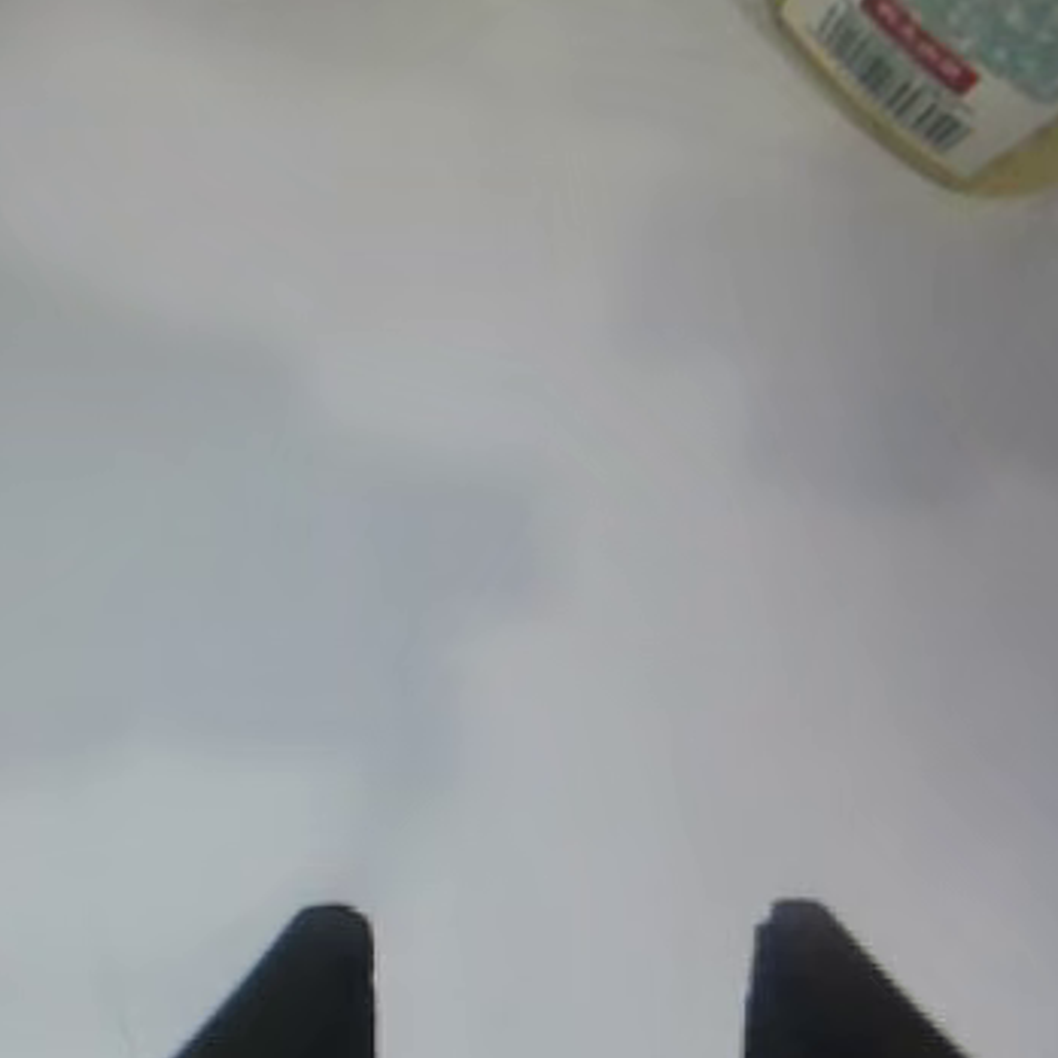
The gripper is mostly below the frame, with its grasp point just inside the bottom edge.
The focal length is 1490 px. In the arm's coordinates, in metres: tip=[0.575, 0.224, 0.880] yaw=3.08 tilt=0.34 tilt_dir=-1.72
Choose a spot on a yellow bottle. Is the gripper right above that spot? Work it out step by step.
Yellow bottle: at (995, 56)
Spot straight below the gripper: (526, 794)
Error right in the image ≈ 0.055 m
Error up in the image ≈ 0.099 m
Image right, in the arm's axes = (cos(yaw), sin(yaw)) = (cos(3.08), sin(3.08)) = (-0.998, 0.062)
Image up, in the arm's axes = (-sin(yaw), cos(yaw)) = (-0.062, -0.998)
Move = error right × image right + error up × image up = 0.055 × (-0.998, 0.062) + 0.099 × (-0.062, -0.998) = (-0.061, -0.095) m
Goal = tip + move = (0.575, 0.224) + (-0.061, -0.095) = (0.514, 0.129) m
Length of the move = √((-0.061)² + (-0.095)²) = 0.113 m
Lined up (within 0.02 m)? 0.113 ≥ 0.02, so no
